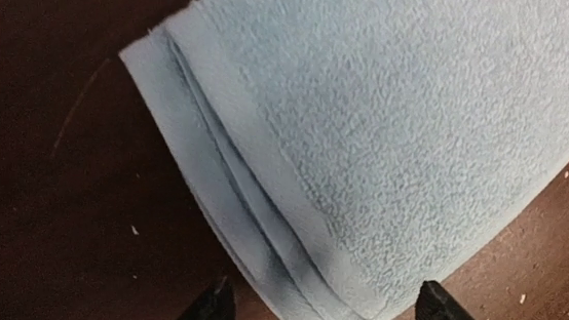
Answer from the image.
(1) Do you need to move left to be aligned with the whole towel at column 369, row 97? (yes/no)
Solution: No.
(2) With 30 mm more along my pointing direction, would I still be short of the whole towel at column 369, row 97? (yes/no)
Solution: Yes.
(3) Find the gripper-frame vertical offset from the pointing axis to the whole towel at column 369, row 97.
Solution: Up 40 mm.
